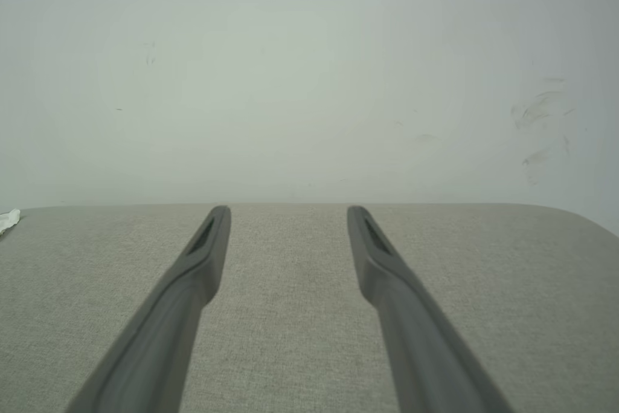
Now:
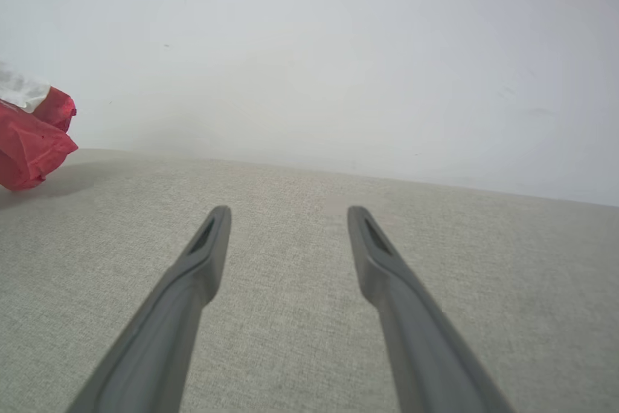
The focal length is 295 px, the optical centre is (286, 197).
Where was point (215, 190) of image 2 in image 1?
[171, 229]
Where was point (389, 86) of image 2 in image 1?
[311, 129]
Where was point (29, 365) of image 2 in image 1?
[26, 382]
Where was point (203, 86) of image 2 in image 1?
[154, 141]
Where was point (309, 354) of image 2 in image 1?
[248, 335]
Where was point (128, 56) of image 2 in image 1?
[81, 120]
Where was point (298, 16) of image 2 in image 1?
[230, 80]
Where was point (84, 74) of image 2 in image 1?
[39, 138]
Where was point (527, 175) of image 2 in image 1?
[430, 187]
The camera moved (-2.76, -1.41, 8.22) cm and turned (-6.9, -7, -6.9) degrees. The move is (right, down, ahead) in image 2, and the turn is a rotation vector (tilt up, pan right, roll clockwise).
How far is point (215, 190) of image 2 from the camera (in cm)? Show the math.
Same point in image 1: (171, 229)
Lens distortion: small
Without the rotation = (171, 229) rotated by (6.9, 7, 6.9) degrees = (210, 182)
Parallax in y = 182 - 190 = -8 px, too small to triangulate
Depth by eye ~ 36.5 cm
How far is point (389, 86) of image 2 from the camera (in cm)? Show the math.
Same point in image 1: (311, 129)
Lens distortion: small
Without the rotation = (311, 129) rotated by (6.9, 7, 6.9) degrees = (360, 95)
Parallax in x = 360 - 389 = -29 px
Pixels from centre = 360 - 286 = 74 px
Depth = (focal length * move right - pixels from centre * move ahead) / parallax = (295 * (-2.76) - 74 * 8.22) / (-29) = (-814.2 - 608.28) / (-29) = -1422.48 / (-29) = 49.1 cm
